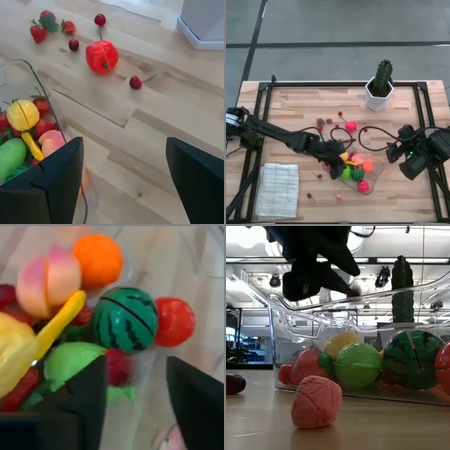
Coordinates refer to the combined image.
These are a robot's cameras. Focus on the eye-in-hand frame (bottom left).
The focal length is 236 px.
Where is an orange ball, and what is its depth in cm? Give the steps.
Position in the image: (98, 259)
Edges: (92, 234), (106, 285)
Apparent span = √((106 − 92)² + (285 − 234)²) = 53 px
Physical span ≈ 4.9 cm
Depth = focal length × physical span ÷ apparent span = 236 × 4.9 ÷ 53 = 21.8 cm
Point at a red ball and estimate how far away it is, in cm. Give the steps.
Position in the image: (174, 321)
Edges: (174, 345), (175, 298)
Apparent span = √((175 − 174)² + (345 − 298)²) = 47 px
Physical span ≈ 4.9 cm
Depth = focal length × physical span ÷ apparent span = 236 × 4.9 ÷ 47 = 24.6 cm
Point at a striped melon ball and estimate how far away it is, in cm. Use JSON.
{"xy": [129, 321], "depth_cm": 18.7}
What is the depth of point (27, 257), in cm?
22.3
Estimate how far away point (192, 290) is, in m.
0.325
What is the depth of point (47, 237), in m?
0.237
